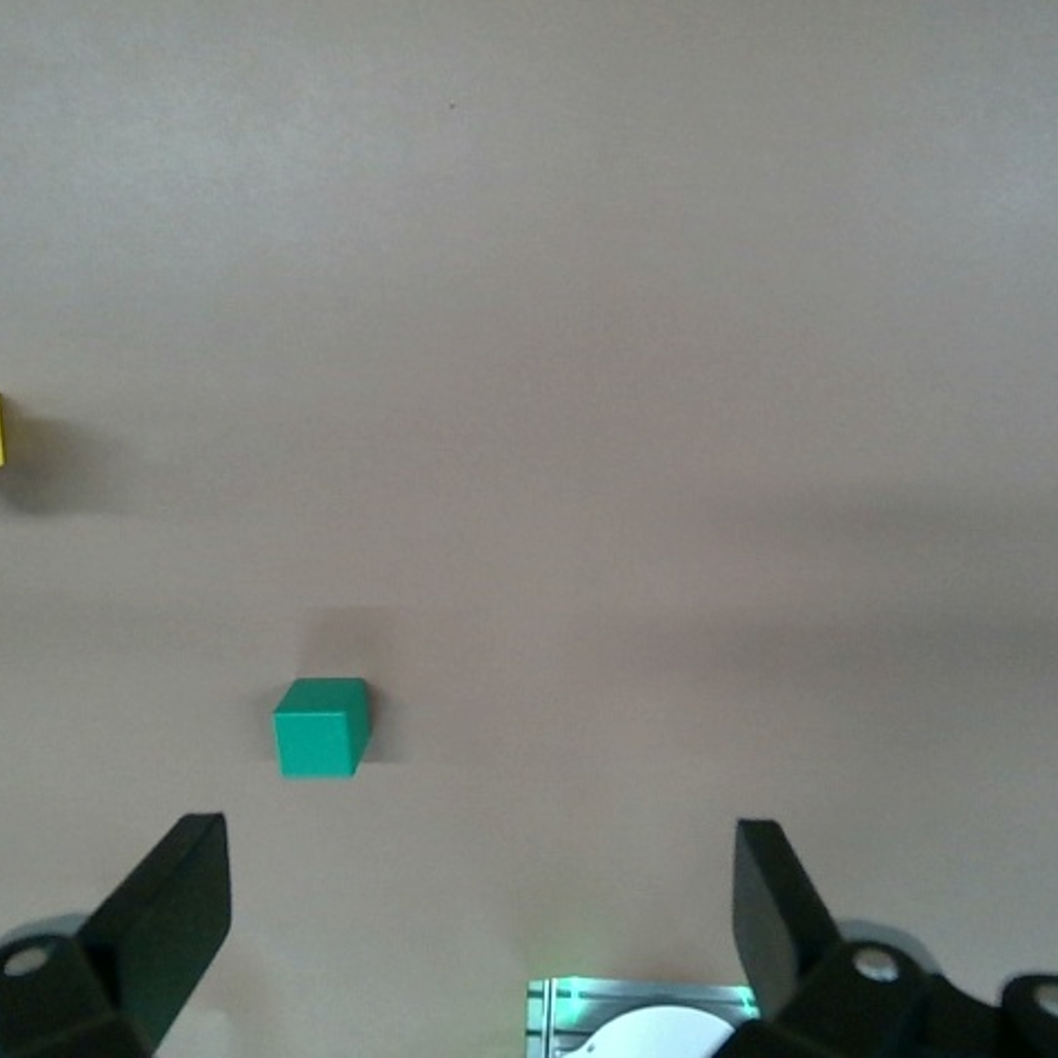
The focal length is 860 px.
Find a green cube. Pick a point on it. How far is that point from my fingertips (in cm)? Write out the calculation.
Where the fingertips would meet: at (491, 841), depth: about 16.4 cm
Green cube: at (318, 730), depth: about 55.0 cm
Ahead = object depth - fingertip depth = 55.0 - 16.4 = 38.6 cm
Right of the fingertips: about -13.6 cm
Down from the fingertips: about 7.0 cm
Distance = sqrt(ahead^2 + right^2 + down^2) = sqrt(38.6^2 + (-13.6)^2 + 7.0^2) = 41.5 cm
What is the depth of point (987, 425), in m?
0.54
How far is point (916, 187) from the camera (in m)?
0.50
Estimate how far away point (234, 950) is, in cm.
66.7
